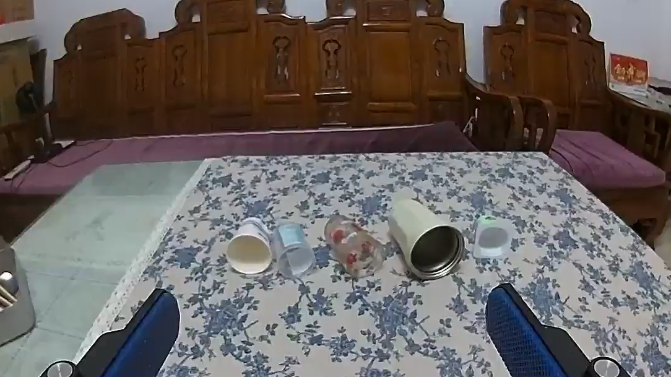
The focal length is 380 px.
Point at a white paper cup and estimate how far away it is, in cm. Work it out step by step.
Pixel: (249, 252)
Edge pixels: (227, 246), (270, 246)
Size in pixels = 270 − 227 = 43 px
Actual size ≈ 6.7 cm
Distance from the camera = focal length × actual size / size in pixels = 380 × 6.7 / 43 = 59.2 cm
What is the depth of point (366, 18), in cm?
156.2
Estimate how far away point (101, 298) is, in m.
0.512
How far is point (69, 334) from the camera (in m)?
0.435
